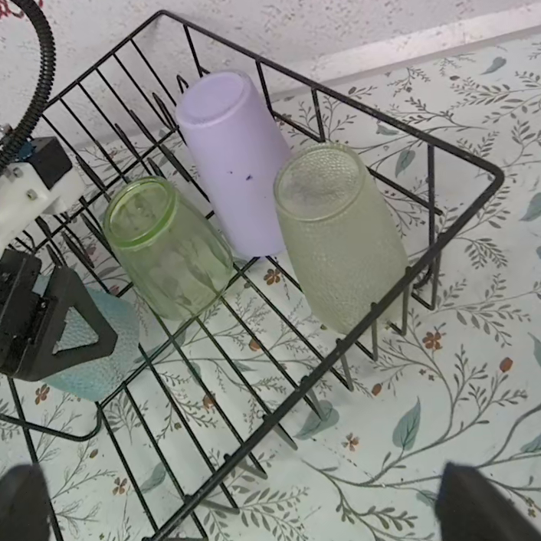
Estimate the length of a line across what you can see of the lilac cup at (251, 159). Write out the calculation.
True size ≈ 7.1 cm
Opposite edges: (200, 185), (286, 142)
Size in the image = √((286 - 200)² + (185 - 142)²) = 96 px
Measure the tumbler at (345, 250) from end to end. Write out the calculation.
True size ≈ 10.5 cm
Opposite edges: (305, 149), (369, 309)
Size in the image = √((369 - 305)² + (309 - 149)²) = 172 px
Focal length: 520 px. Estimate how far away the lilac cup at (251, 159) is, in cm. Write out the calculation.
Distance from the camera = focal length · true size / size in the image = 520 · 7.1 / 96 = 38.5 cm
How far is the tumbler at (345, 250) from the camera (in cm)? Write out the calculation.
Distance from the camera = focal length · true size / size in the image = 520 · 10.5 / 172 = 31.7 cm
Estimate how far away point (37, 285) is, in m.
0.327
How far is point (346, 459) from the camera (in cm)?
33.8
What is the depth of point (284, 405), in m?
0.251
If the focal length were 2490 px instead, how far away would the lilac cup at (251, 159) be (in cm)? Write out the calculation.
Distance from the camera = focal length · true size / size in the image = 2490 · 7.1 / 96 = 184.2 cm
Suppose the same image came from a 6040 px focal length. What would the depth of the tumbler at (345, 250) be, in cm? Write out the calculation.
Distance from the camera = focal length · true size / size in the image = 6040 · 10.5 / 172 = 368.7 cm
